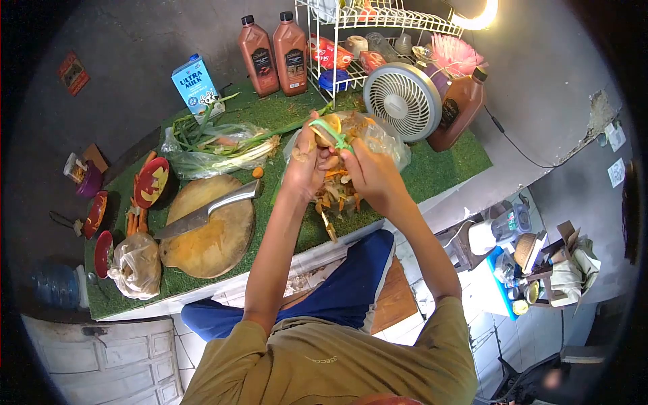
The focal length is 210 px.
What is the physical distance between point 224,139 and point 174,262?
316 millimetres

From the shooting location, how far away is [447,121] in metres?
0.380

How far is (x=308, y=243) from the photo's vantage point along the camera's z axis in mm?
404

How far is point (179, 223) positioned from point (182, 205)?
0.148 feet

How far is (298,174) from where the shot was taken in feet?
0.968

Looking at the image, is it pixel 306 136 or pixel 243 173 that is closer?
pixel 306 136

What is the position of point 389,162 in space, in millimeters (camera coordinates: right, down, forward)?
(99, -70, 290)

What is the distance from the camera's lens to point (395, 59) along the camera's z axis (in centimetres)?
47.1

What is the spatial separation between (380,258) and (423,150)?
349 mm

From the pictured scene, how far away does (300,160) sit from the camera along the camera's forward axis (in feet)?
0.946

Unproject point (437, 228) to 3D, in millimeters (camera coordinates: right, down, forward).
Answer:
(653, 100, 1048)

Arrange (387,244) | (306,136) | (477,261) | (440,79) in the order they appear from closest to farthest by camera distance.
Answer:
(306,136), (440,79), (387,244), (477,261)

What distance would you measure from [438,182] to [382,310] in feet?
2.739

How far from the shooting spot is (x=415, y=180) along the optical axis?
1.478ft

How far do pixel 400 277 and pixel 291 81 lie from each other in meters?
1.061

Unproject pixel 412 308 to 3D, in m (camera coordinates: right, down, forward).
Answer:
(0.518, 0.561, 1.010)

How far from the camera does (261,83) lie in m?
0.486

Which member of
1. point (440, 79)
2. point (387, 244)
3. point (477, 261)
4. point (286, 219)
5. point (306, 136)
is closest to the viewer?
point (306, 136)

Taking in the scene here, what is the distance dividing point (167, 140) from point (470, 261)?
1401 millimetres

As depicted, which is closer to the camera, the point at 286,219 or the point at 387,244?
the point at 286,219

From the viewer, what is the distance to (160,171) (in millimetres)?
441

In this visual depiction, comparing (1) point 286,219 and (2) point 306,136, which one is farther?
(1) point 286,219

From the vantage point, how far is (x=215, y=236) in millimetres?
386
